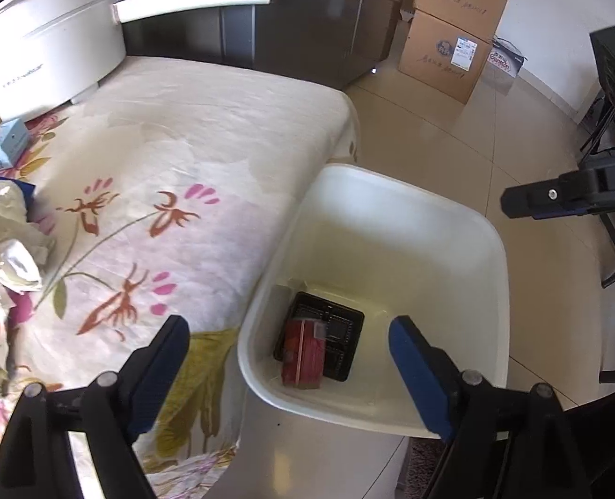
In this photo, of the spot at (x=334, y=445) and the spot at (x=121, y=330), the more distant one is the spot at (x=334, y=445).
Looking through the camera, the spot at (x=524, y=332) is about 49.4 cm away.
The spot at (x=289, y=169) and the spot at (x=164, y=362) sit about 15.1 cm from each other.
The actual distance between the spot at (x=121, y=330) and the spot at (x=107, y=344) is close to 1.2 cm.
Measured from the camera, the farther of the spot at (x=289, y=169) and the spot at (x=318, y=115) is the spot at (x=318, y=115).
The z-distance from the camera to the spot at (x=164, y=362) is 7.8 cm.
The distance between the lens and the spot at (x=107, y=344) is 11.8 cm.
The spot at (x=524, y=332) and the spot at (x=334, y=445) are 48.1 cm apart.
